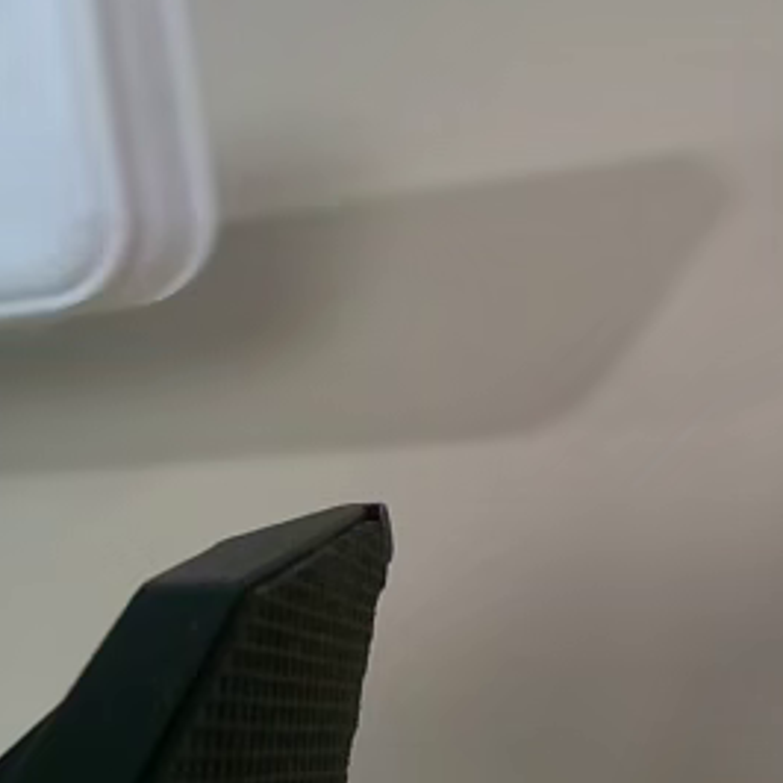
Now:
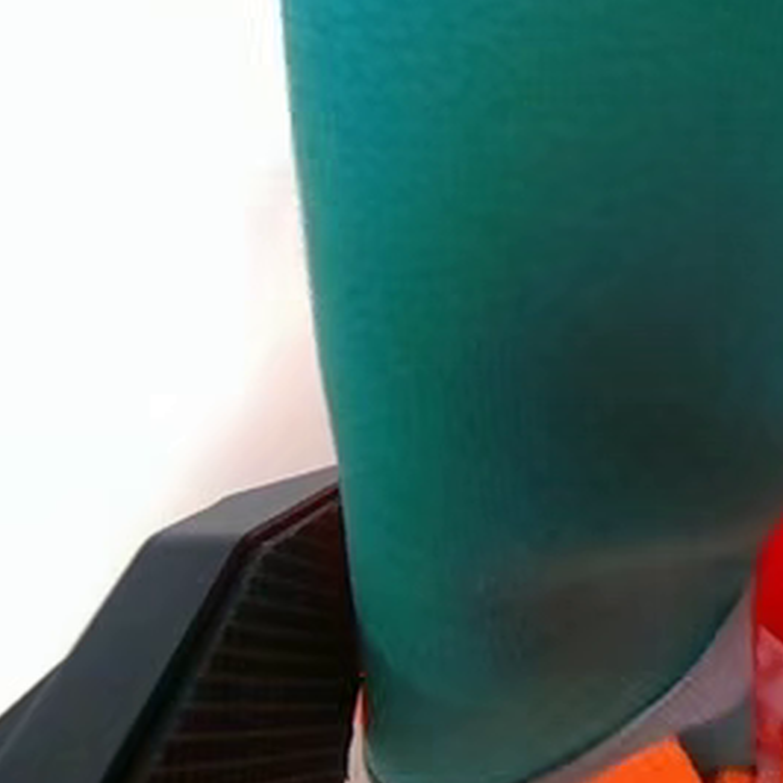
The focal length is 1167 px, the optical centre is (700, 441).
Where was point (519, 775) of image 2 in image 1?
out of view
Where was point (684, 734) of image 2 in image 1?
out of view
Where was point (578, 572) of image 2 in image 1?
out of view
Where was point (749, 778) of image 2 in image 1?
out of view
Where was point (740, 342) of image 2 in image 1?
out of view
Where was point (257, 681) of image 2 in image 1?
on the gripper
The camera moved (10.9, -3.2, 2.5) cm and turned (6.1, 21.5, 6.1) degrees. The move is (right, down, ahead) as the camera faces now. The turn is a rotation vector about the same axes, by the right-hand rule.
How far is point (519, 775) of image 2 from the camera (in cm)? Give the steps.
Same point in image 1: out of view, so can't triangulate
Estimated depth ≈ 9.2 cm
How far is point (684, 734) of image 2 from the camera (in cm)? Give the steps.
Same point in image 1: out of view, so can't triangulate
Estimated depth ≈ 9.7 cm
